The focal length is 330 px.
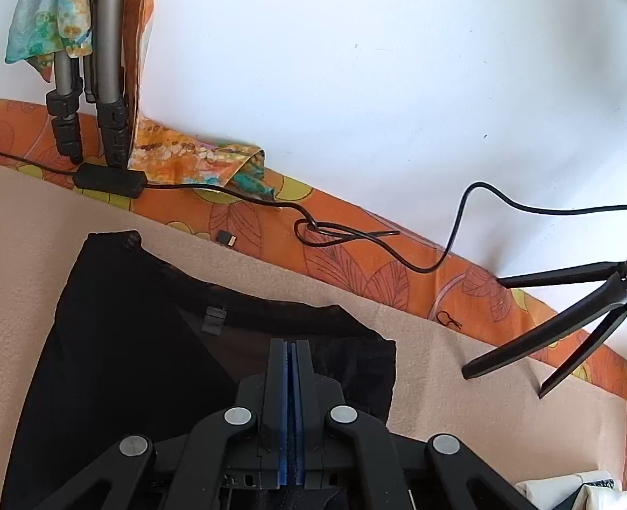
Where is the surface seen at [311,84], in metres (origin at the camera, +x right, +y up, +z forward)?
(0.001, 0.124, 0.219)

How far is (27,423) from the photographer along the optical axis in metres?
0.13

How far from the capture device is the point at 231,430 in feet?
0.22

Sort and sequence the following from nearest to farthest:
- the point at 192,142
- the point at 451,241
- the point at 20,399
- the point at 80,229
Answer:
the point at 20,399
the point at 80,229
the point at 192,142
the point at 451,241

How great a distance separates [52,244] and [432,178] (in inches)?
12.24

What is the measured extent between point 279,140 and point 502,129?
0.18 meters

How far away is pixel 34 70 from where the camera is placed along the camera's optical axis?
0.734 feet

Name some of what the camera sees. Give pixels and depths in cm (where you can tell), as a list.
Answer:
- black garment (108, 367): 16.2 cm
- loose cable (361, 238)
- small tripod (587, 308)

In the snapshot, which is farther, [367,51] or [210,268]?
[210,268]

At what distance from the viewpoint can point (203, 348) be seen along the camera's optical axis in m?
0.20

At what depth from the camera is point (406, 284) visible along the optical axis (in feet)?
0.93

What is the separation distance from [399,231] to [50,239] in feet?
1.00

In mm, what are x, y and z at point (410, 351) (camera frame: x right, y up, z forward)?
(78, -75, 249)

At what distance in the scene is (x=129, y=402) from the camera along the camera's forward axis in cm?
15.6

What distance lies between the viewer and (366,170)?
27.5 centimetres

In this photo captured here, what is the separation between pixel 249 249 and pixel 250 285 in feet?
0.10

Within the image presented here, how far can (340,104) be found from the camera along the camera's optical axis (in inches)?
8.98

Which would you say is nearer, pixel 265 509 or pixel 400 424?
pixel 265 509
